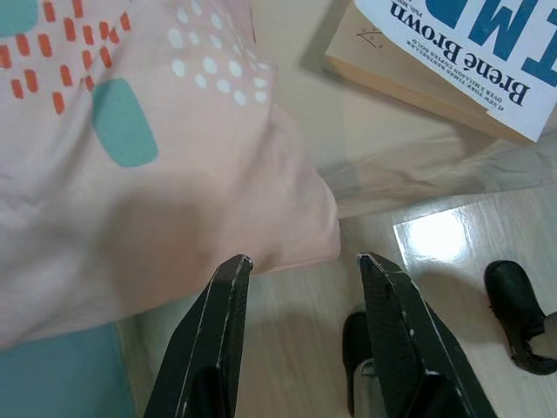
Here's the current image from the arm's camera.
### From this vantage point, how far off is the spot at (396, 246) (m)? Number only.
0.651

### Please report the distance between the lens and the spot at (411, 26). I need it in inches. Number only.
8.0

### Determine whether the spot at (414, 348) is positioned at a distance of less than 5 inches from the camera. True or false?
true

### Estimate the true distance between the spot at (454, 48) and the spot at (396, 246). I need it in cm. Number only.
48.6

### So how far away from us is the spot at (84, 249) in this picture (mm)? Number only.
165

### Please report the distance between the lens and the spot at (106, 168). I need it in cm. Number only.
15.7

